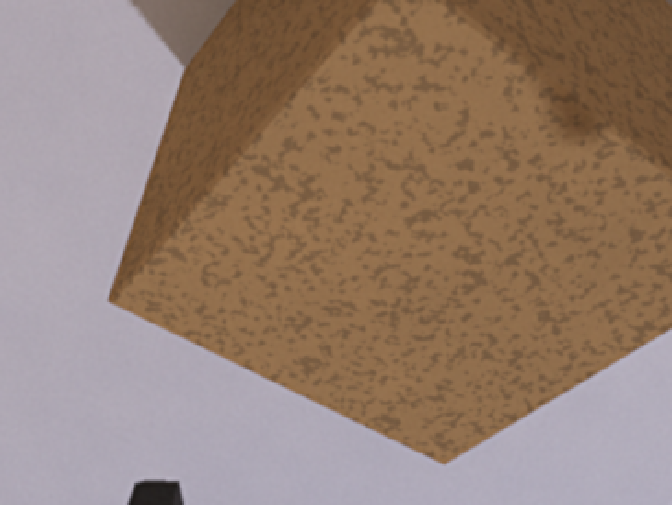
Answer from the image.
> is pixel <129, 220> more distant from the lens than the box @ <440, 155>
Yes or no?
yes
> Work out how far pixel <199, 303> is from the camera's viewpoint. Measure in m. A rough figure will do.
Around 0.17 meters.
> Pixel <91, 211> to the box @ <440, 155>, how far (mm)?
Close to 155 millimeters.
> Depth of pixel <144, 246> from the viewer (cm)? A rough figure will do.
The depth is 17 centimeters.
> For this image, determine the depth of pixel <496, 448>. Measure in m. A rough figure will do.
It's about 0.34 meters away.
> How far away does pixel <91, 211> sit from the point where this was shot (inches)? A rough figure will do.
Approximately 10 inches.
